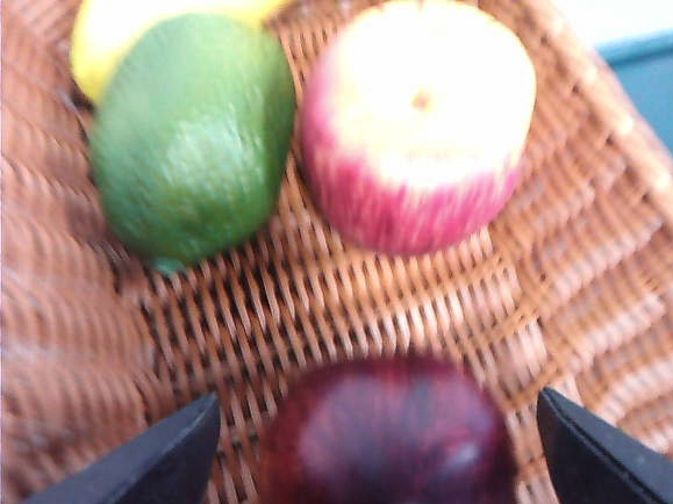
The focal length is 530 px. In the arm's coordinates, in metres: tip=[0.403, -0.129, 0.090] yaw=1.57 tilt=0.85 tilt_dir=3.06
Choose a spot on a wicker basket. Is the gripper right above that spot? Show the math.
Wicker basket: at (603, 290)
Spot straight below the gripper: (385, 406)
Offset right in the image ≈ 0.074 m
Offset up in the image ≈ 0.045 m
Image right, in the arm's axes = (cos(yaw), sin(yaw)) = (cos(1.57), sin(1.57)) = (0.001, 1.000)
Image up, in the arm's axes = (-sin(yaw), cos(yaw)) = (-1.000, 0.001)
Move = offset right × image right + offset up × image up = 0.074 × (0.001, 1.000) + 0.045 × (-1.000, 0.001) = (-0.045, 0.074) m
New position = tip + move = (0.403, -0.129) + (-0.045, 0.074) = (0.358, -0.055) m
Distance to move = √((-0.045)² + 0.074²) = 0.087 m
Lined up (within 0.02 m)? 0.087 ≥ 0.02, so no
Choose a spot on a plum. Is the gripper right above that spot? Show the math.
Plum: at (389, 458)
Spot straight below the gripper: (385, 406)
Offset right in the image ≈ 0.000 m
Offset up in the image ≈ -0.014 m
Image right, in the arm's axes = (cos(yaw), sin(yaw)) = (cos(1.57), sin(1.57)) = (0.001, 1.000)
Image up, in the arm's axes = (-sin(yaw), cos(yaw)) = (-1.000, 0.001)
Move = offset right × image right + offset up × image up = 0.000 × (0.001, 1.000) + (-0.014) × (-1.000, 0.001) = (0.014, 0.000) m
New position = tip + move = (0.403, -0.129) + (0.014, 0.000) = (0.417, -0.129) m
Distance to move = √(0.014² + 0.000²) = 0.014 m
Lined up (within 0.02 m)? 0.014 < 0.02, so yes
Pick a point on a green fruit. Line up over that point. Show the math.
Green fruit: at (193, 135)
Spot straight below the gripper: (385, 406)
Offset right in the image ≈ -0.053 m
Offset up in the image ≈ 0.071 m
Image right, in the arm's axes = (cos(yaw), sin(yaw)) = (cos(1.57), sin(1.57)) = (0.001, 1.000)
Image up, in the arm's axes = (-sin(yaw), cos(yaw)) = (-1.000, 0.001)
Move = offset right × image right + offset up × image up = -0.053 × (0.001, 1.000) + 0.071 × (-1.000, 0.001) = (-0.071, -0.053) m
New position = tip + move = (0.403, -0.129) + (-0.071, -0.053) = (0.332, -0.182) m
Distance to move = √((-0.071)² + (-0.053)²) = 0.089 m
Lined up before moving (within 0.02 m)? 0.089 ≥ 0.02, so no
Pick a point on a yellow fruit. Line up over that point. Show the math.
Yellow fruit: at (116, 34)
Spot straight below the gripper: (385, 406)
Offset right in the image ≈ -0.086 m
Offset up in the image ≈ 0.119 m
Image right, in the arm's axes = (cos(yaw), sin(yaw)) = (cos(1.57), sin(1.57)) = (0.001, 1.000)
Image up, in the arm's axes = (-sin(yaw), cos(yaw)) = (-1.000, 0.001)
Move = offset right × image right + offset up × image up = -0.086 × (0.001, 1.000) + 0.119 × (-1.000, 0.001) = (-0.119, -0.086) m
New position = tip + move = (0.403, -0.129) + (-0.119, -0.086) = (0.284, -0.215) m
Distance to move = √((-0.119)² + (-0.086)²) = 0.147 m
Lined up before moving (within 0.02 m)? 0.147 ≥ 0.02, so no
